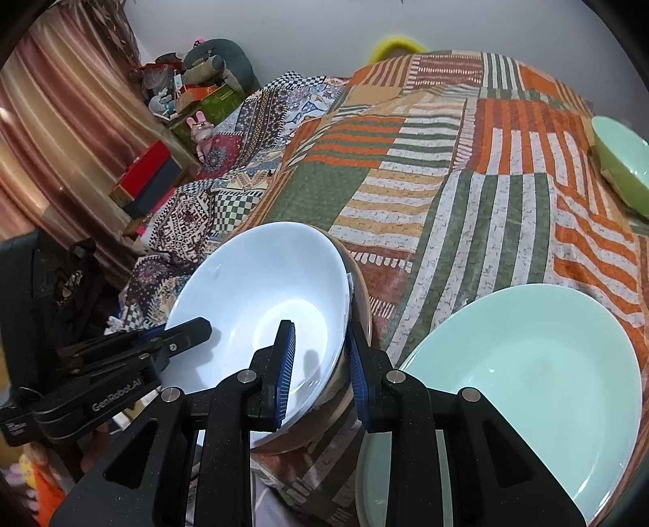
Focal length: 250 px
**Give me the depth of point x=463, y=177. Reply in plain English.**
0.181 m or so.

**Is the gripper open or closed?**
The gripper is open.

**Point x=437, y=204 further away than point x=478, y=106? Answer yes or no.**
No.

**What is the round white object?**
A white bowl.

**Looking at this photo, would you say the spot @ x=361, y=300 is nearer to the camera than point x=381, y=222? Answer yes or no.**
Yes.

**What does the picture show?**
A black gripper reaches toward a white bowl stacked on a brownish dish, beside a large pale green dish on a patterned cloth, with a curtain and assorted items behind.

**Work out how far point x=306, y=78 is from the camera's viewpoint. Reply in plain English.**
About 0.719 m.

